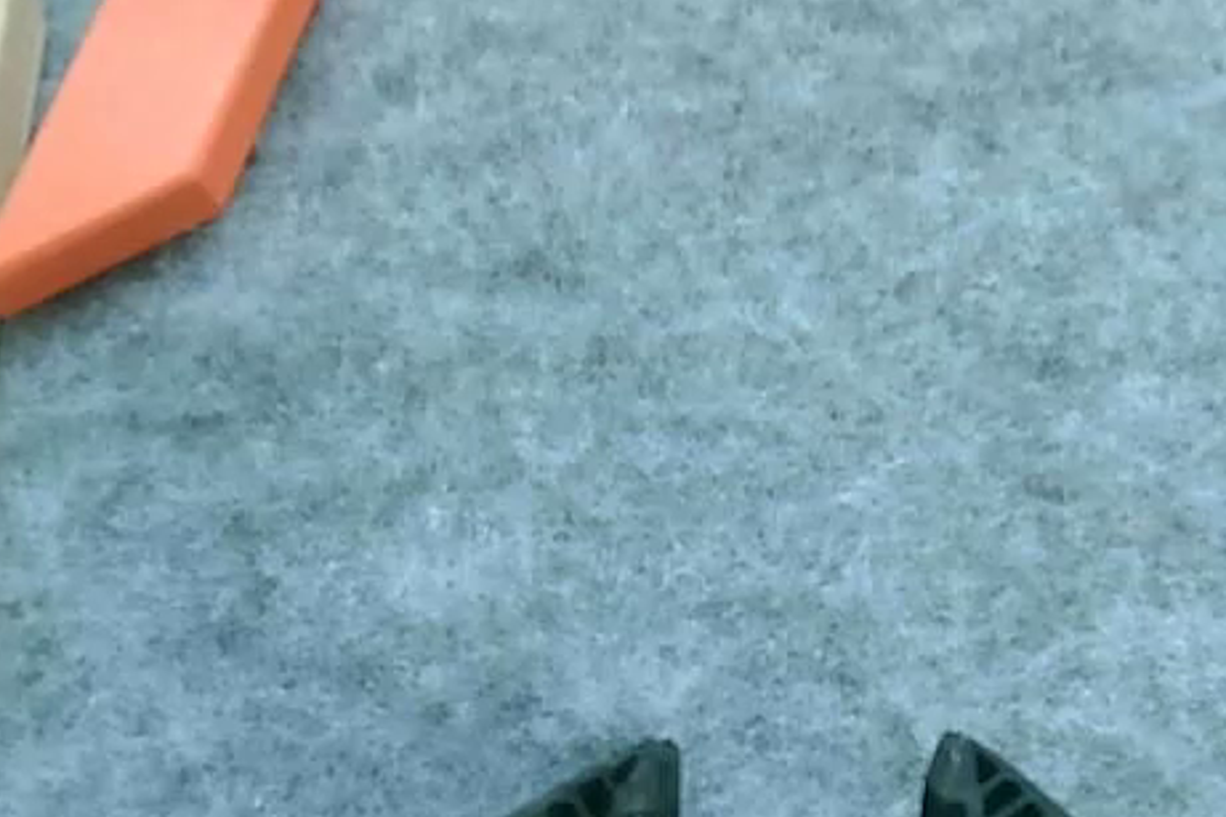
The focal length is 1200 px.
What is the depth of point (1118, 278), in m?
0.161
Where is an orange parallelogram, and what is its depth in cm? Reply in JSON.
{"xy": [152, 102], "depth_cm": 16.5}
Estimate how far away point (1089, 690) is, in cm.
14.7
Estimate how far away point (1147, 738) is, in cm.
14.5
